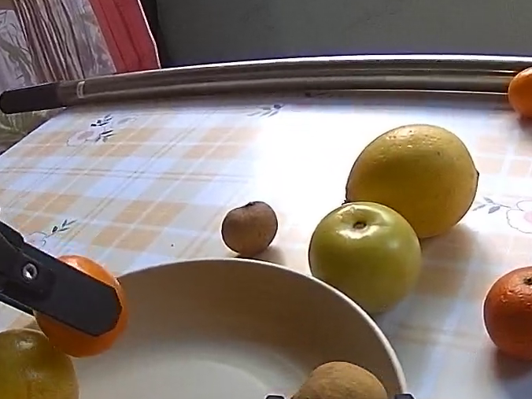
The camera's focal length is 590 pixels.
Operator: distance camera the green apple
Give it in centimetres.
Robot: 23 centimeters.
Operator: How wide do my fingers need to spread to hold the green apple in centimetres?
Robot: 5 centimeters.
